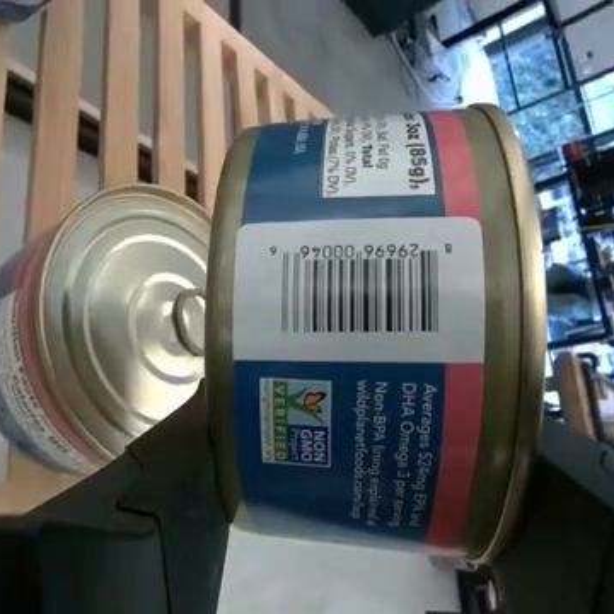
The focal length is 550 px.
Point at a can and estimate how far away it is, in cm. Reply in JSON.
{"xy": [377, 323], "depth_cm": 7.2}
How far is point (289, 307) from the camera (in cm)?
7.4
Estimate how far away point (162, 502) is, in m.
0.06
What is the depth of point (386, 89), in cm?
344.8
